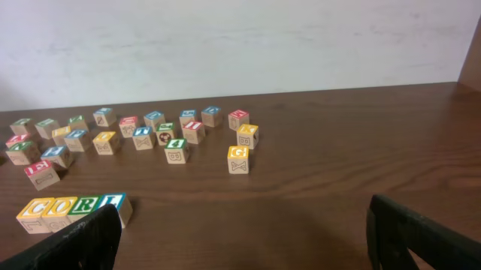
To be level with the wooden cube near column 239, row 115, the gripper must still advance 0.359 m.
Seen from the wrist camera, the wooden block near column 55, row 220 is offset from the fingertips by 0.213 m left.
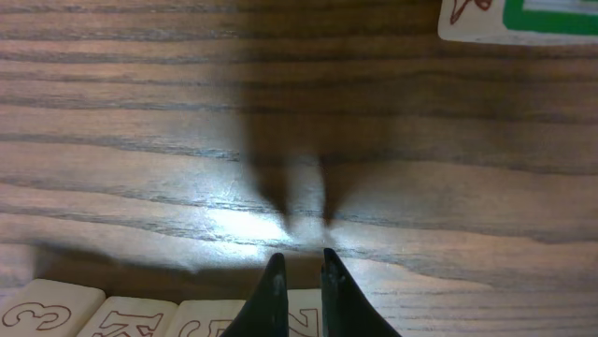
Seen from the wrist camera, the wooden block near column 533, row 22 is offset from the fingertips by 0.047 m right.
